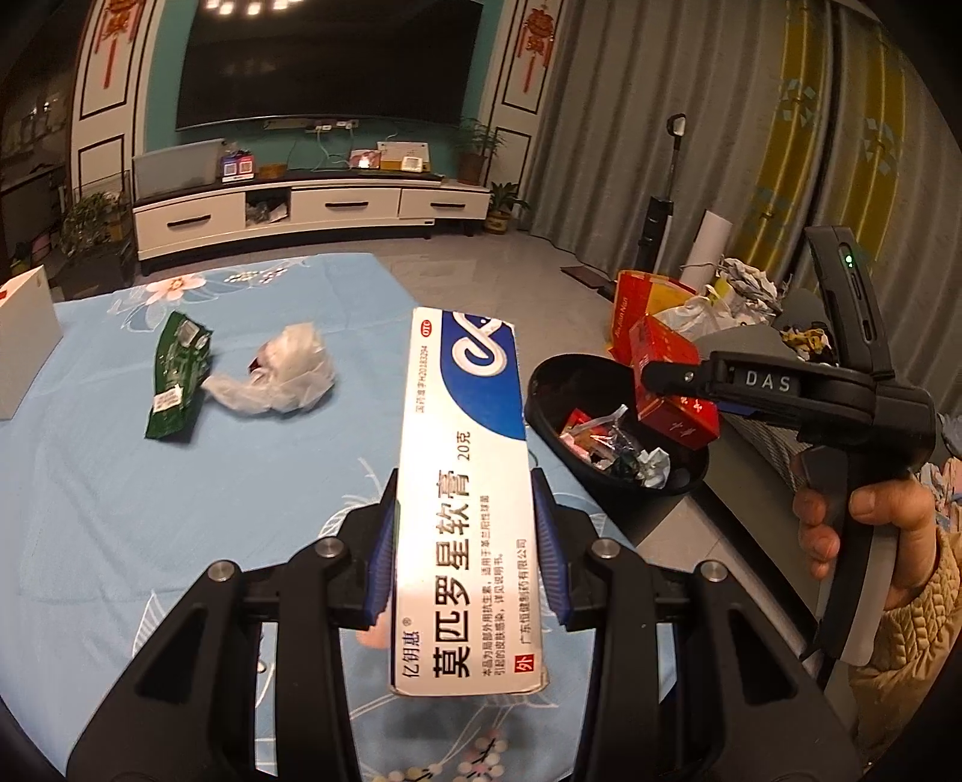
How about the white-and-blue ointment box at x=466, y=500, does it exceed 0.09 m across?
No.
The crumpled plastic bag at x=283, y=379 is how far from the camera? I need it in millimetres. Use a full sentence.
The crumpled plastic bag at x=283, y=379 is at a depth of 276 mm.
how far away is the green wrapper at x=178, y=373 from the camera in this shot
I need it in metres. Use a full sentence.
Looking through the camera, the green wrapper at x=178, y=373 is about 0.25 m away.
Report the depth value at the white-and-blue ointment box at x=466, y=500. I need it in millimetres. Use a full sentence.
The distance from the camera to the white-and-blue ointment box at x=466, y=500 is 101 mm.
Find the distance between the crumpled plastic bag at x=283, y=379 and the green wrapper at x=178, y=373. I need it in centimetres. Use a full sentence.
The green wrapper at x=178, y=373 lies at a distance from the crumpled plastic bag at x=283, y=379 of about 10 cm.
